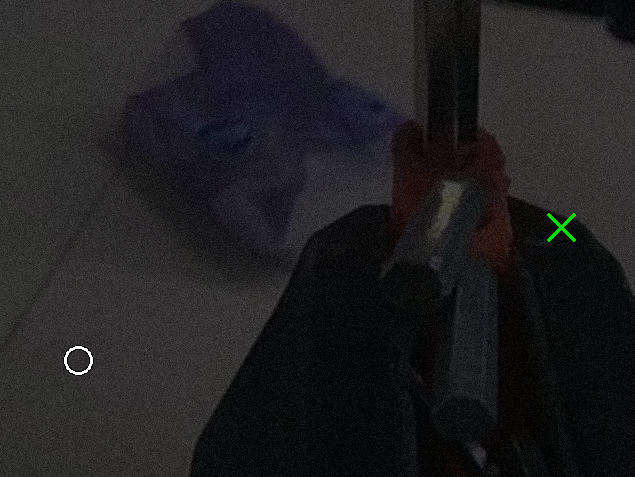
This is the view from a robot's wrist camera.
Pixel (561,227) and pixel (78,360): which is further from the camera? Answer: My answer is pixel (78,360).
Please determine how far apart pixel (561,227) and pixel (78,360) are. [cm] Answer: Roughly 25.4 cm in a straight line.
